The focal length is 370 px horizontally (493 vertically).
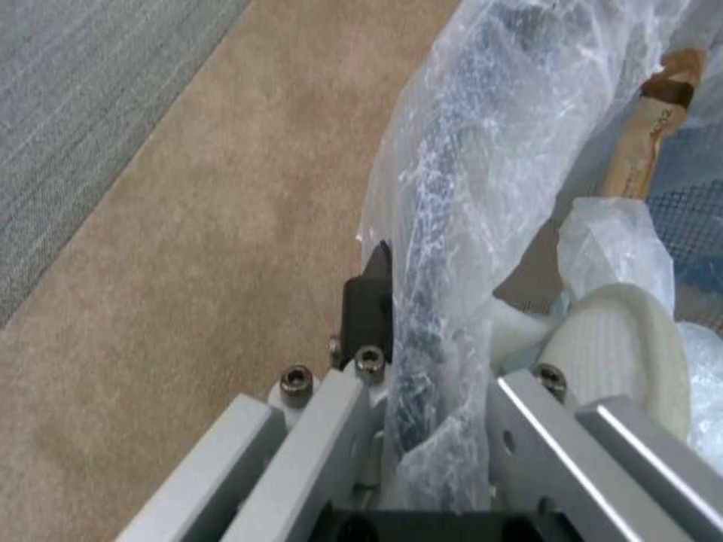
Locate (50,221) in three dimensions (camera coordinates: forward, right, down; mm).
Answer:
(497, -423, -52)

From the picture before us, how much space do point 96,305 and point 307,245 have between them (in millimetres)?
263

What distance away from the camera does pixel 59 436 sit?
379mm

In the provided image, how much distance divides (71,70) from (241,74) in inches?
11.79

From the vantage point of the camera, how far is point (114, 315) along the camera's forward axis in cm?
44.0

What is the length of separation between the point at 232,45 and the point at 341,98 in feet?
0.76

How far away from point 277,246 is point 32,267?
310 millimetres

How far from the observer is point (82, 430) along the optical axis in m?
0.38

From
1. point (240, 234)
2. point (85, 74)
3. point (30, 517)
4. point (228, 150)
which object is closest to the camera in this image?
point (30, 517)

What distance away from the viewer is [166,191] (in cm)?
52.5

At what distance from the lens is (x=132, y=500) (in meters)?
0.36

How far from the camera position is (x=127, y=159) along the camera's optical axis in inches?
21.71

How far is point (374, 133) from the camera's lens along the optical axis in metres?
0.60

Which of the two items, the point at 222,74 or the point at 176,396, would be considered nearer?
the point at 176,396

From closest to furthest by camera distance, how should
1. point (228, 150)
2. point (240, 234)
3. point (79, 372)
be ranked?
point (79, 372) → point (240, 234) → point (228, 150)

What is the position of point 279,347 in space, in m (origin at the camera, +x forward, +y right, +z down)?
(0.435, -0.095, 0.066)

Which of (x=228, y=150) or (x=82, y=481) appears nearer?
(x=82, y=481)

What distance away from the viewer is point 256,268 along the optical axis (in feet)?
1.57

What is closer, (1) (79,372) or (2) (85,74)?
(1) (79,372)

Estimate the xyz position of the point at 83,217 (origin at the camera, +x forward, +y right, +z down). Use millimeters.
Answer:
(503, -381, -57)

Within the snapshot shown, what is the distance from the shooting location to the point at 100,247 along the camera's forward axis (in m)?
0.48

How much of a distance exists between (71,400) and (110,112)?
1.226 feet

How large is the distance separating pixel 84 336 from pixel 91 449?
10.7cm
